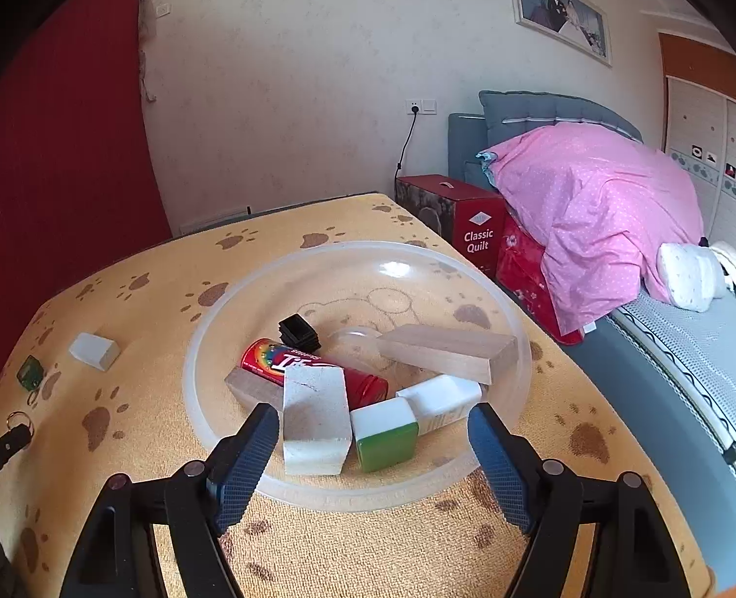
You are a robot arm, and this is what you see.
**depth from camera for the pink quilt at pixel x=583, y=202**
About 79.7 cm.

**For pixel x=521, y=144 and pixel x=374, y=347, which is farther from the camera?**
Pixel x=521, y=144.

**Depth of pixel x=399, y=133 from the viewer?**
About 141.8 cm.

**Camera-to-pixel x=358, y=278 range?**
About 28.6 cm.

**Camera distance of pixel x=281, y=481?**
About 10.6 cm.

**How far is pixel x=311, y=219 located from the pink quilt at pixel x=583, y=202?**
About 91.4 cm.

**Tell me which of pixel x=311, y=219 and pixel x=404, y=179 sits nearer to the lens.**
Pixel x=311, y=219.

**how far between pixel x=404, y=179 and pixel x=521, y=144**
About 63.0 cm.

